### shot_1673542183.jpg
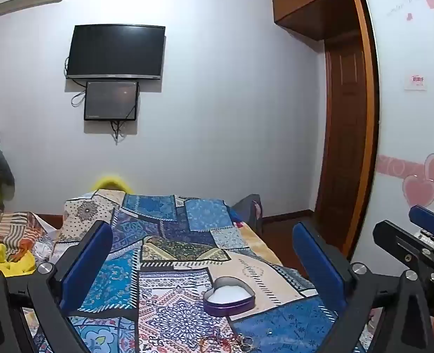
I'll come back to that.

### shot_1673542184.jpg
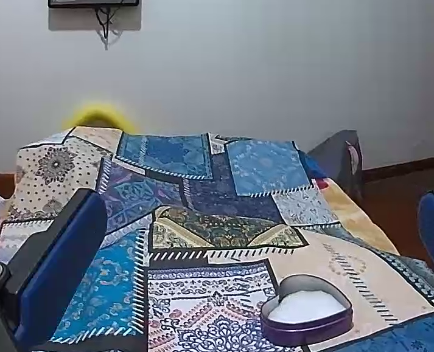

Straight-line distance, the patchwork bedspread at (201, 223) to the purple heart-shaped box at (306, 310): 244mm.
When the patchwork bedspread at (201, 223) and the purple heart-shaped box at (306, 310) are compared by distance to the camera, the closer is the purple heart-shaped box.
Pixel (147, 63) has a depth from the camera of 1560mm.
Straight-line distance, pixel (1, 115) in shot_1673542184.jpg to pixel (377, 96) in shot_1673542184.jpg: 1914mm.
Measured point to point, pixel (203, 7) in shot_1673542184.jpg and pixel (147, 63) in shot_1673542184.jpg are 353mm apart.
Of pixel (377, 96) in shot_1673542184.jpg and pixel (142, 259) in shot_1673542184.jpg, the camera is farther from pixel (377, 96) in shot_1673542184.jpg.
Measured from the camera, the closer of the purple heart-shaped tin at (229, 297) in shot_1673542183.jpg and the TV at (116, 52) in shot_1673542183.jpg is the purple heart-shaped tin.
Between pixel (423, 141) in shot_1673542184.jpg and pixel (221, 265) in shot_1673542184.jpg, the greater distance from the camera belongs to pixel (423, 141) in shot_1673542184.jpg.
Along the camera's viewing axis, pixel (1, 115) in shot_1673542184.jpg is 1511mm out.
